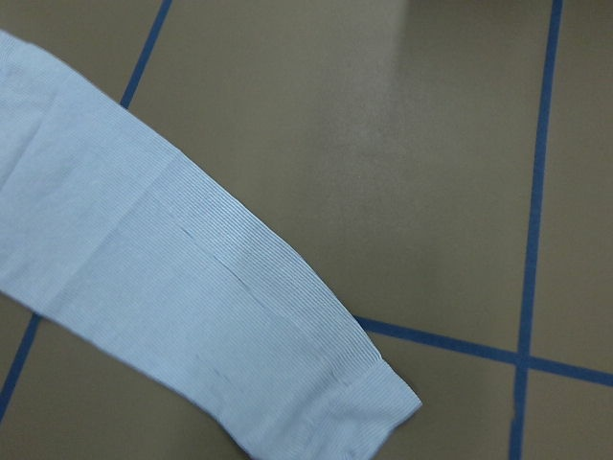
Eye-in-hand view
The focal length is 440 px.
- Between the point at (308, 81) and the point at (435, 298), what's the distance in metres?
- 0.238 meters
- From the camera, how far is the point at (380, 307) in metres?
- 0.371 meters
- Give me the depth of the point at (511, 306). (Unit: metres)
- 0.369 meters
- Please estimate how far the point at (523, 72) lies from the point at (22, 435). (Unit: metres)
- 0.547 meters
